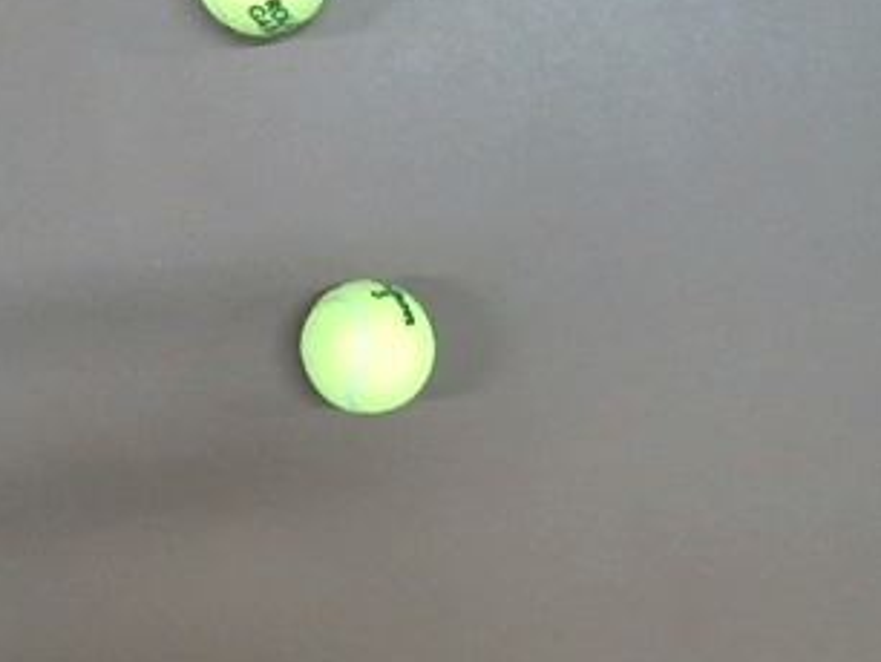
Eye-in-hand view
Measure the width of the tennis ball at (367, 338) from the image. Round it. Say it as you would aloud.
Seven centimetres
